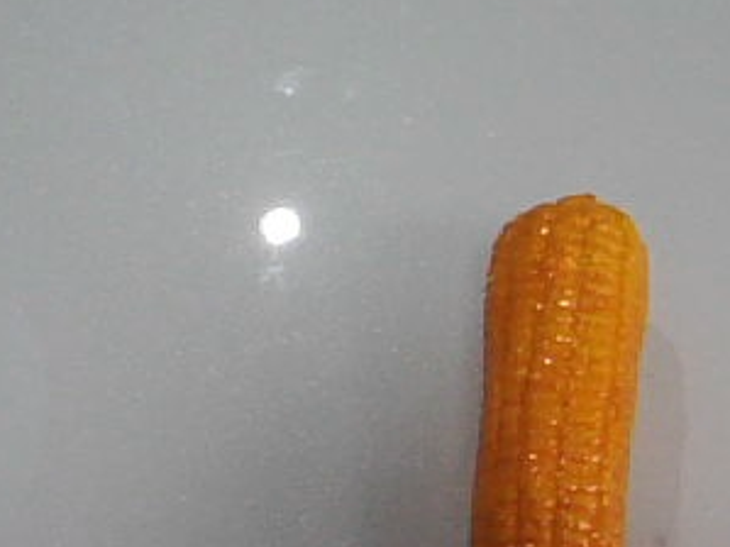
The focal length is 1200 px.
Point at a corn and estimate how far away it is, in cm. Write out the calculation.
Location: (567, 264)
Edges: (478, 450), (627, 460)
Size in pixels = √((627 - 478)² + (460 - 450)²) = 149 px
Real size ≈ 3.7 cm
Distance from the camera = focal length · real size / size in pixels = 1200 · 3.7 / 149 = 29.8 cm
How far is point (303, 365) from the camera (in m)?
0.36
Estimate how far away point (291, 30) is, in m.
0.40
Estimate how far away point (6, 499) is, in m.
0.35
